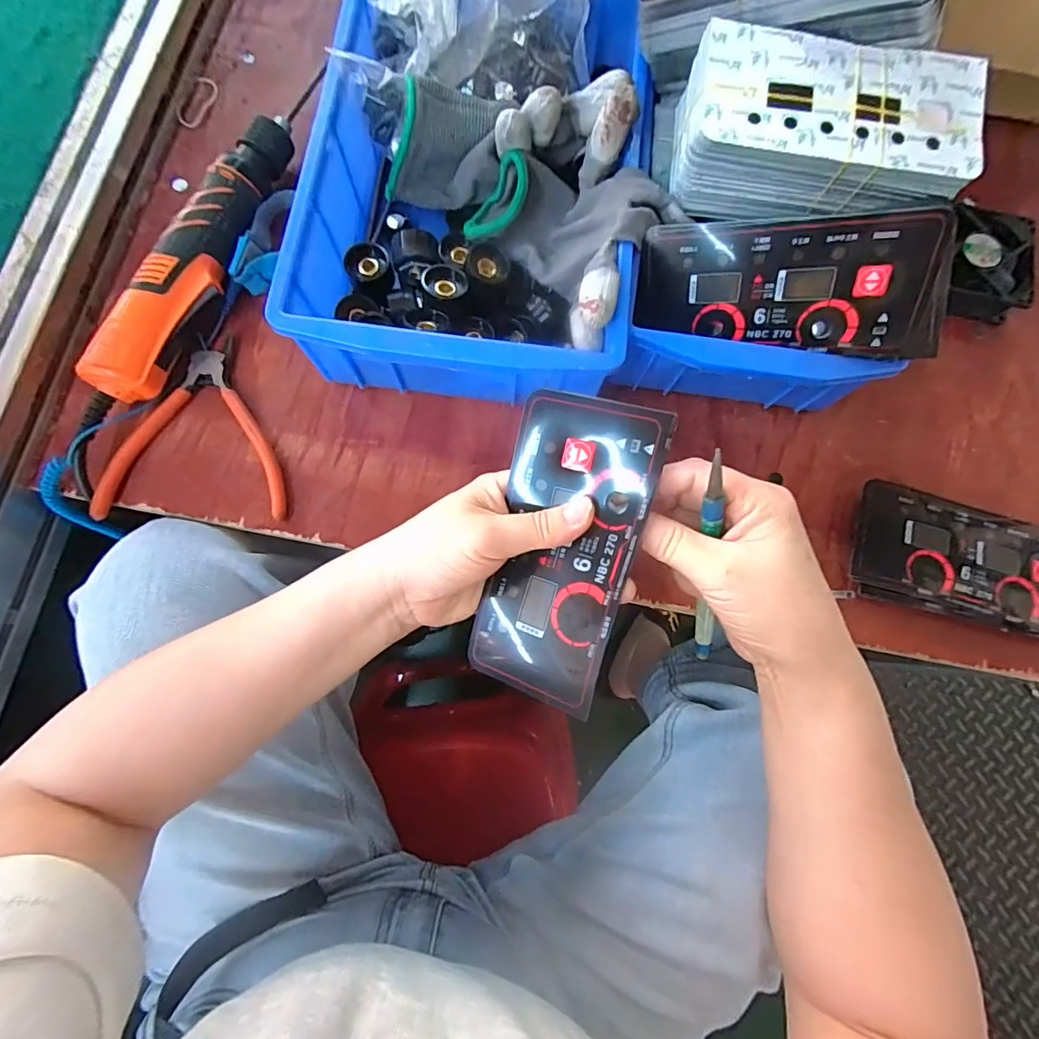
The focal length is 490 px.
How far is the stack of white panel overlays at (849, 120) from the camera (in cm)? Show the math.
Edges: (675, 116), (983, 142)
True size across the view ≈ 17.8 cm
Apparent size = √((983 - 675)² + (142 - 116)²) = 309 px
Distance from the camera = focal length × true size / apparent size = 490 × 17.8 / 309 = 28.2 cm
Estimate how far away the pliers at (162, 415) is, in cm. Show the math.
Edges: (89, 504), (288, 504)
True size across the view ≈ 13.9 cm
Apparent size = 288 - 89 = 199 px
Distance from the camera = focal length × true size / apparent size = 490 × 13.9 / 199 = 34.2 cm
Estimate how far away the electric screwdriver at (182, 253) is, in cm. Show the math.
Edges: (288, 125), (109, 397)
True size across the view ≈ 23.3 cm
Apparent size = √((288 - 109)² + (397 - 125)²) = 326 px
Distance from the camera = focal length × true size / apparent size = 490 × 23.3 / 326 = 35.0 cm
